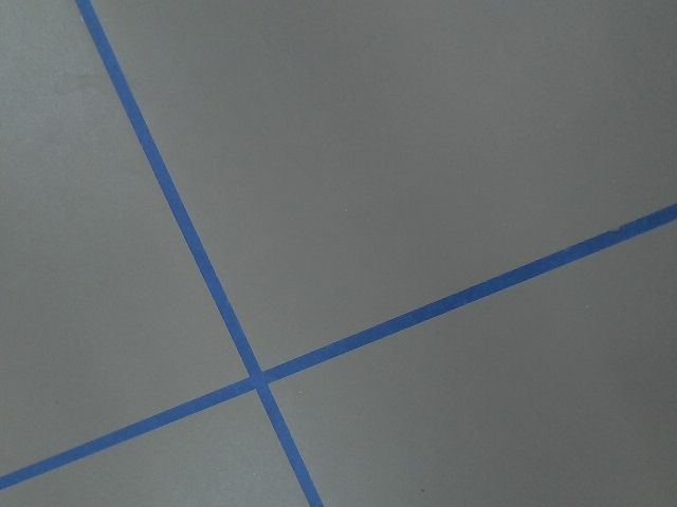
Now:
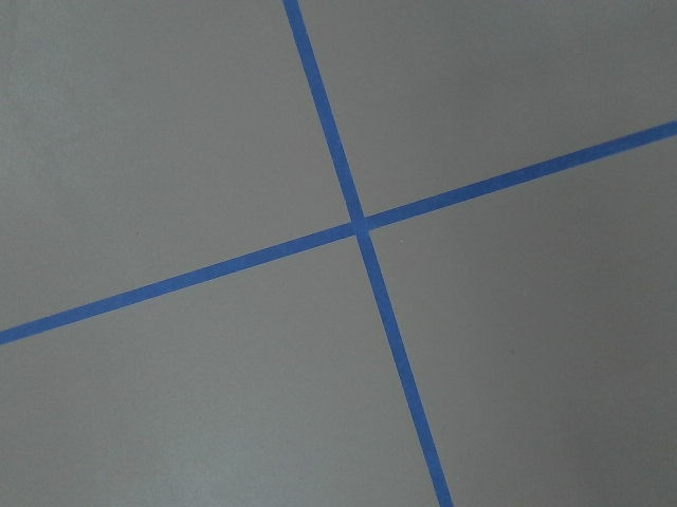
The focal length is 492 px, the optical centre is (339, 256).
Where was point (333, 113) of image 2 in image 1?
[218, 274]
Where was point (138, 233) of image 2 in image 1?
[53, 403]
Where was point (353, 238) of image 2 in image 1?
[254, 392]
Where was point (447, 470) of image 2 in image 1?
out of view
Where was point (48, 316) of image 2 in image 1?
out of view
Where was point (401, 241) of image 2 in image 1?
[301, 392]
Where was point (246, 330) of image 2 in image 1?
[166, 485]
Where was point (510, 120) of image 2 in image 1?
[394, 264]
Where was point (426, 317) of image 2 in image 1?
[336, 463]
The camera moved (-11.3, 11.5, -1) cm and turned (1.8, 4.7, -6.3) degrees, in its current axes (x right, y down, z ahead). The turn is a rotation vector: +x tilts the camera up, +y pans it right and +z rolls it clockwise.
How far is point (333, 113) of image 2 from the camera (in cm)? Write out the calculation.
Match in image 1: (218, 274)
Lens distortion: small
Corrected for the turn = (218, 274) rotated by (-1.8, -4.7, 6.3) degrees = (172, 274)
Shift in x = 172 − 333 = -161 px
Pixels from centre = 172 − 339 = -167 px
Depth = (focal length × move right − pixels from centre × move ahead) ÷ shift = (492 × (-11.3) − (-167) × (-1)) ÷ (-161) = (-5559.6 − 167) ÷ (-161) = -5726.6 ÷ (-161) = 35.6 cm
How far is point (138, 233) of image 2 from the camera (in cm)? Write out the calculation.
Match in image 1: (53, 403)
Lens distortion: small
Corrected for the turn = (53, 403) rotated by (-1.8, -4.7, 6.3) degrees = (-23, 392)
Shift in x = -23 − 138 = -161 px
Pixels from centre = -23 − 339 = -362 px
Depth = (focal length × move right − pixels from centre × move ahead) ÷ shift = (492 × (-11.3) − (-362) × (-1)) ÷ (-161) = (-5559.6 − 362) ÷ (-161) = -5921.6 ÷ (-161) = 36.8 cm
